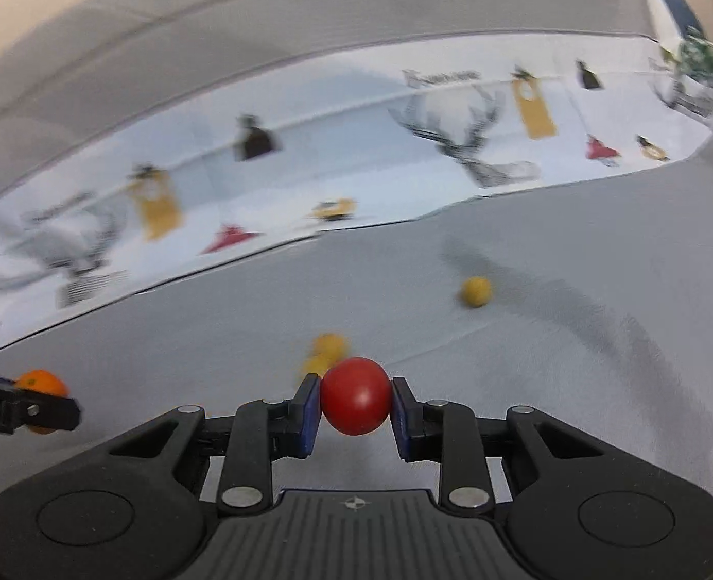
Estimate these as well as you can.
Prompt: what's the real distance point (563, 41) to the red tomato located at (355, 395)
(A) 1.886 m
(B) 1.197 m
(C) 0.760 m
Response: (C) 0.760 m

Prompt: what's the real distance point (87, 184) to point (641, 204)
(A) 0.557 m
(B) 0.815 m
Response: (B) 0.815 m

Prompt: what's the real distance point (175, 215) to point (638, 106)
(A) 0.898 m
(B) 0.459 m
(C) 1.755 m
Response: (A) 0.898 m

